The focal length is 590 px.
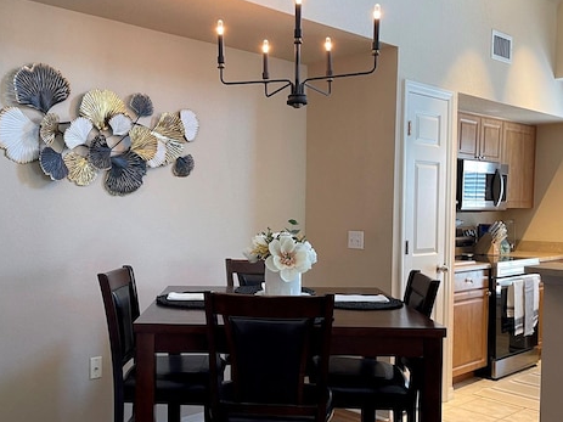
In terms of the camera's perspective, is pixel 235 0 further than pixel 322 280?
No

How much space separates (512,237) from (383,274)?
9.53 feet

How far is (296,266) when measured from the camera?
2255mm

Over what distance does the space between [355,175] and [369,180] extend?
4.1 inches

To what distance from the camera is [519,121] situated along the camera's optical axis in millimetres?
5474

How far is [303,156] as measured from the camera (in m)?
4.08

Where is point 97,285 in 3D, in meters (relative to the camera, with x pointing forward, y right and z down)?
(3.02, -0.95, 0.38)

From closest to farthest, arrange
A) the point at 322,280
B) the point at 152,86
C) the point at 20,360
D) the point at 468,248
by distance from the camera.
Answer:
the point at 20,360, the point at 152,86, the point at 322,280, the point at 468,248

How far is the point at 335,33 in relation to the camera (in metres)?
3.38

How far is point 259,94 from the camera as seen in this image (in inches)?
148

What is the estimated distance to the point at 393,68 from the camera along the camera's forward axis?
3657 millimetres

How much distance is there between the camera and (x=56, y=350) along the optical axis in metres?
2.86

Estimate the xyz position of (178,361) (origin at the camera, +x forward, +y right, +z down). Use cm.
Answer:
(257, -46, 66)

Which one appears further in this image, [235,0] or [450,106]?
[450,106]

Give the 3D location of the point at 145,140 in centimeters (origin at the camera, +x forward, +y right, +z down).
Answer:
(315, -73, -37)

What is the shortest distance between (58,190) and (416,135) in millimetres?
2200

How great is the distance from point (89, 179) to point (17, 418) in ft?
3.94

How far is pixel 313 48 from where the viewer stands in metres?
3.65

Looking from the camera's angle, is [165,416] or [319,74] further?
[319,74]

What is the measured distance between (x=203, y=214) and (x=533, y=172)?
377 cm

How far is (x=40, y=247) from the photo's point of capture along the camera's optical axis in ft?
9.17

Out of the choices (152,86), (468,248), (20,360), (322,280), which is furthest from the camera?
(468,248)

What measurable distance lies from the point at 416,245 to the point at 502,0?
79.7 inches
